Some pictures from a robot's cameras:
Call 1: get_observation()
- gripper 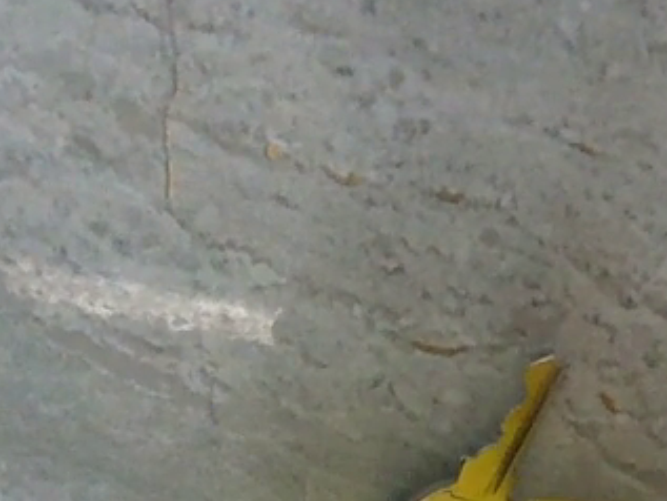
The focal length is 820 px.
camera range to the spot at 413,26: 3 in
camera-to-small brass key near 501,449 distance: 3 in
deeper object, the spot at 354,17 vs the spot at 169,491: the spot at 169,491
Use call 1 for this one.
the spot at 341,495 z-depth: 4 in
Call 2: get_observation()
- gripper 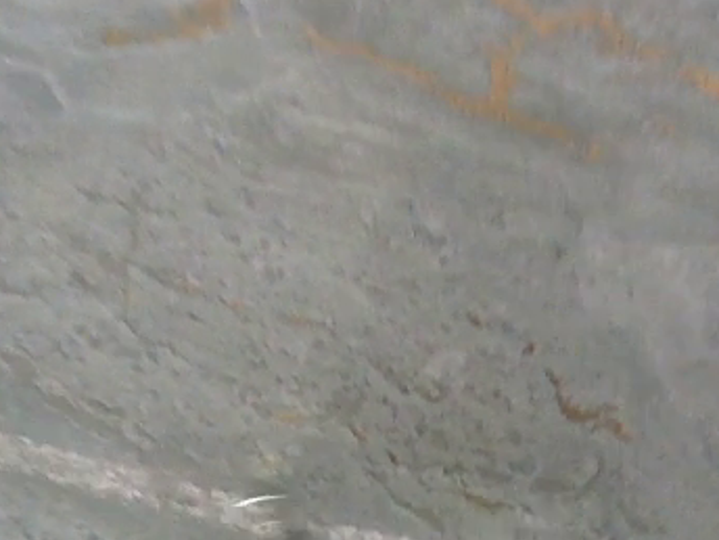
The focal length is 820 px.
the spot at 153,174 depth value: 5 in
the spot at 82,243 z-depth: 5 in
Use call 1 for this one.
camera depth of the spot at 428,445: 4 in
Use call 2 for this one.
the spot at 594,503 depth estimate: 5 in
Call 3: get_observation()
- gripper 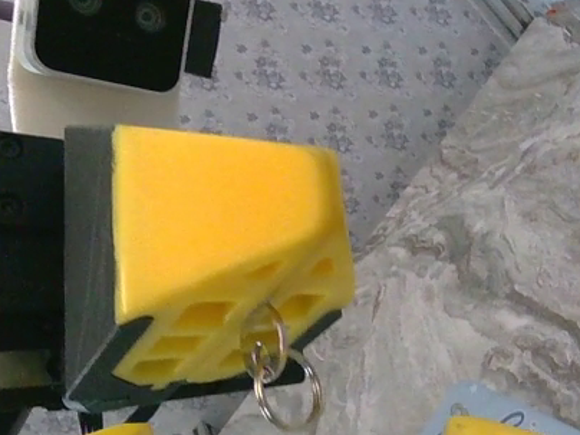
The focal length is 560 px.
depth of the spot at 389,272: 25 in
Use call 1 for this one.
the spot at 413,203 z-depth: 3 in
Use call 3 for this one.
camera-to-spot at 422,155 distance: 32 in
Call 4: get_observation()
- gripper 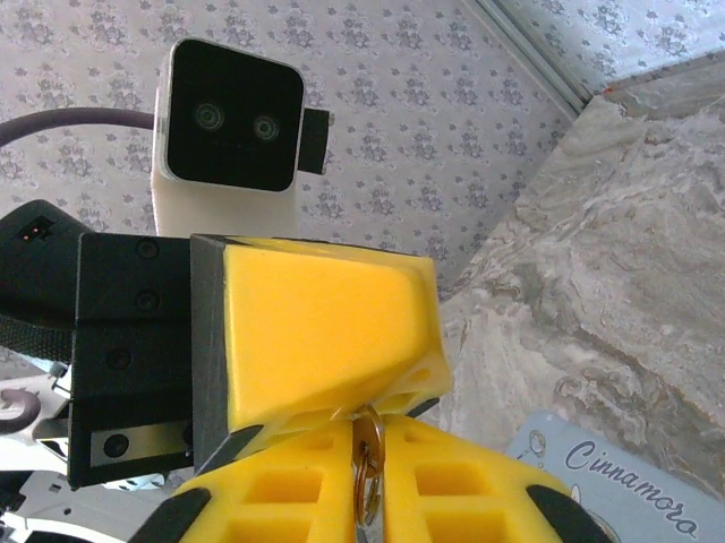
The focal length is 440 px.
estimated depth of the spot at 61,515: 15 in
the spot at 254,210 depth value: 6 in
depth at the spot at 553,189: 26 in
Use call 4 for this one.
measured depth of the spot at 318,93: 27 in
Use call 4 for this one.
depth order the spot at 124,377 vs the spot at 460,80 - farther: the spot at 460,80
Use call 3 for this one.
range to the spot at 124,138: 4 in
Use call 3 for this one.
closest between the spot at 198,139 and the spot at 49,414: the spot at 198,139
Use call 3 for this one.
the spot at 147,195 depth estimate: 4 in
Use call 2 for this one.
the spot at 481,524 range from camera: 5 in
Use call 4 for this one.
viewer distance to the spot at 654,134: 21 in
